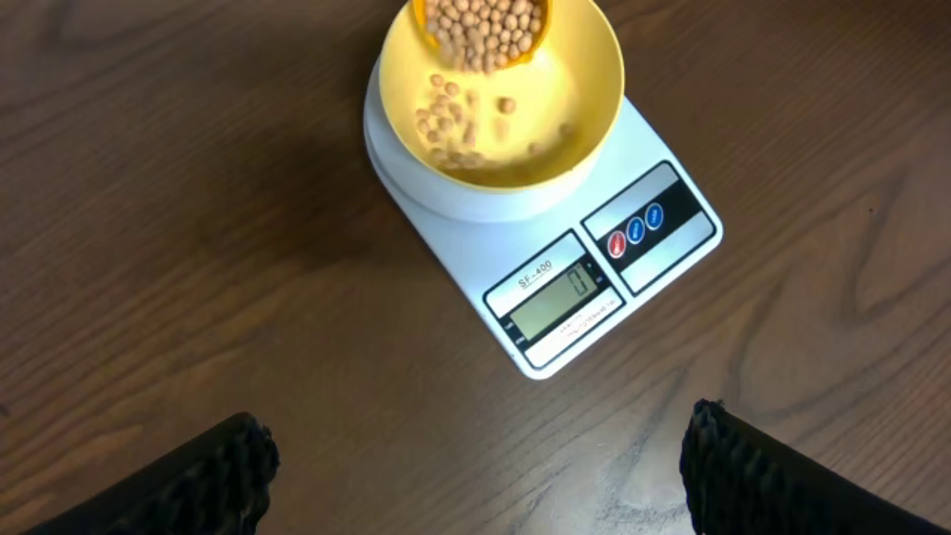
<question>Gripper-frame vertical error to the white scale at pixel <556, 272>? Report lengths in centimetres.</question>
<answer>down by 5.5cm</answer>
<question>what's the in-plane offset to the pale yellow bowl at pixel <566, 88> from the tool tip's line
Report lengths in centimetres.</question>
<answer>right by 5.0cm / up by 4.3cm</answer>
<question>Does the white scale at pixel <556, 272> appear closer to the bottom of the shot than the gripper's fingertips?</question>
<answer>no</answer>
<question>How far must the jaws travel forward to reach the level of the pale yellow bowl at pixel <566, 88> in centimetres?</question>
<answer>22.3cm</answer>
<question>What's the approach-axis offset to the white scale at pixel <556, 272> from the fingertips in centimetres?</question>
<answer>18.2cm</answer>
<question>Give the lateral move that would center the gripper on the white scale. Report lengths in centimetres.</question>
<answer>right by 4.5cm</answer>
